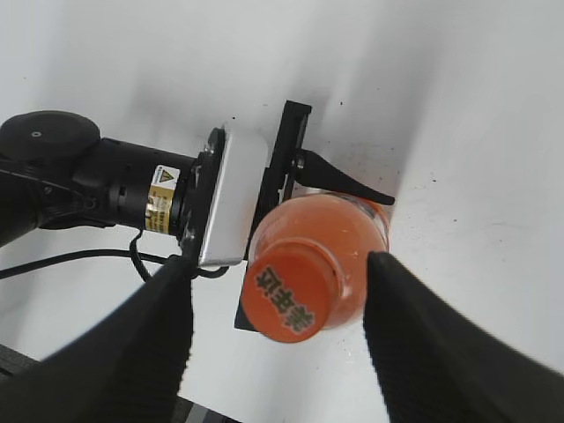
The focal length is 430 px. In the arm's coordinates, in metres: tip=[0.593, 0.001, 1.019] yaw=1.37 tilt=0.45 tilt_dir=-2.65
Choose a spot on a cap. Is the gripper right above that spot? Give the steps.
Cap: pixel (293, 299)
Going straight down, the gripper lands at: (288, 277)
Offset right in the image ≈ 0.001 m
Offset up in the image ≈ -0.006 m
Image right, in the arm's axes = (cos(yaw), sin(yaw)) = (cos(1.37), sin(1.37)) = (0.199, 0.980)
Image up, in the arm's axes = (-sin(yaw), cos(yaw)) = (-0.980, 0.199)
Move = offset right · image right + offset up · image up = 0.001 · (0.199, 0.980) + (-0.006) · (-0.980, 0.199) = (0.006, 0.000) m
New position = tip + move = (0.593, 0.001) + (0.006, 0.000) = (0.599, 0.001) m
Length of the move = √(0.006² + 0.000²) = 0.006 m
Lined up (within 0.02 m)? 0.006 < 0.02, so yes
